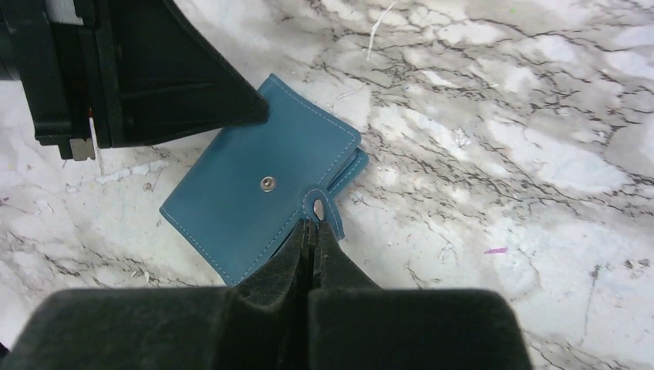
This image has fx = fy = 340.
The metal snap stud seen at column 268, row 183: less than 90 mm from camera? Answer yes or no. no
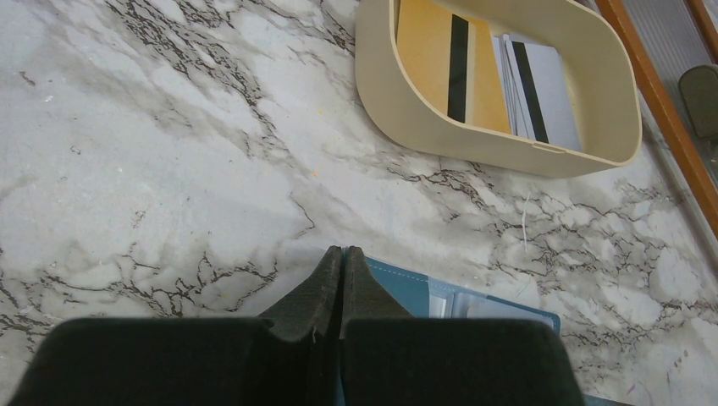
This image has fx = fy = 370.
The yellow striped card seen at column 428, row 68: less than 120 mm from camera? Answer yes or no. no
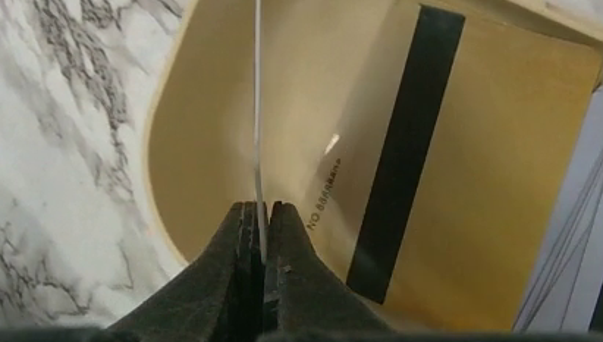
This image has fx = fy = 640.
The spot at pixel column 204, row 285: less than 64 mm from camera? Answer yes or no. no
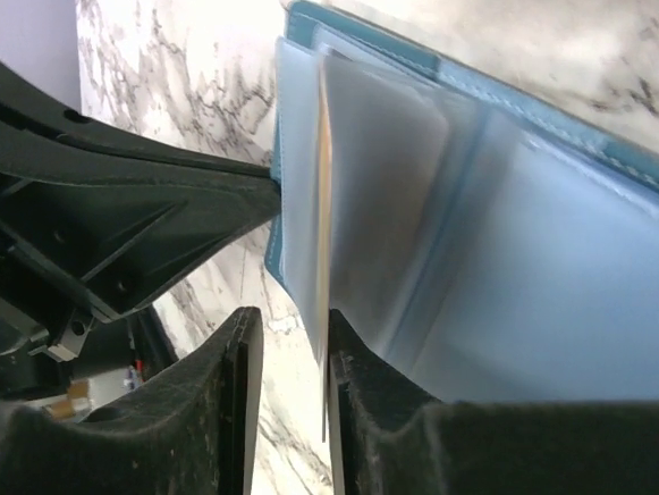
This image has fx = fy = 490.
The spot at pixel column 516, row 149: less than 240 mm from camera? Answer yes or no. yes
